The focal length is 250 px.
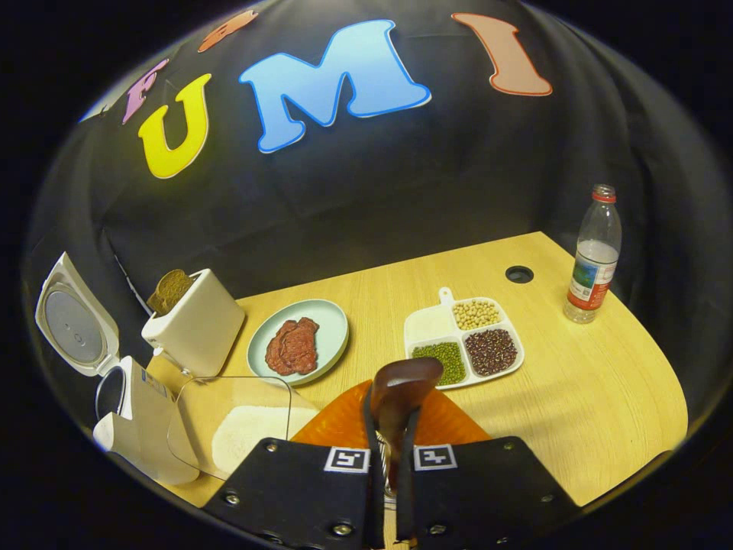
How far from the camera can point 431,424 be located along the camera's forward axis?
0.283 ft

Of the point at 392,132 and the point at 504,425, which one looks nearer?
the point at 504,425

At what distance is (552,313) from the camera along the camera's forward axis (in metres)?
0.286

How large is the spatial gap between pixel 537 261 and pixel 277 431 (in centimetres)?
54.2

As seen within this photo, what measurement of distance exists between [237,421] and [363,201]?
49.0 centimetres

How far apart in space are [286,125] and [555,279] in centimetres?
57.4

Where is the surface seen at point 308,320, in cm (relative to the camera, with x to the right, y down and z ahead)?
(-10.9, 9.5, 44.3)

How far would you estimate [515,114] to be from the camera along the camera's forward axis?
0.286m

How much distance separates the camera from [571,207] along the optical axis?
0.378 metres

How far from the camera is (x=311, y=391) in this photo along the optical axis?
32.7 centimetres

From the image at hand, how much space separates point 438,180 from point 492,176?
10.5 centimetres

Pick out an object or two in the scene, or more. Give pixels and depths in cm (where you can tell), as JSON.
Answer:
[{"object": "bottle", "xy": [591, 256], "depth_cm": 19.4}, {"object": "rice cooker", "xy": [134, 420]}, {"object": "table", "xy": [585, 397]}, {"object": "toaster", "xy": [196, 328], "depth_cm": 37.3}]

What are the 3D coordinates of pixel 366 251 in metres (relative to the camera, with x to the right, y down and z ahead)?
(0.000, -0.055, 0.506)

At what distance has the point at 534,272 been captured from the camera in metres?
0.363

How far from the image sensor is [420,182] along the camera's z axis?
0.401 metres

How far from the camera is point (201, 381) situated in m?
0.286

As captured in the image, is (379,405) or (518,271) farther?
(518,271)
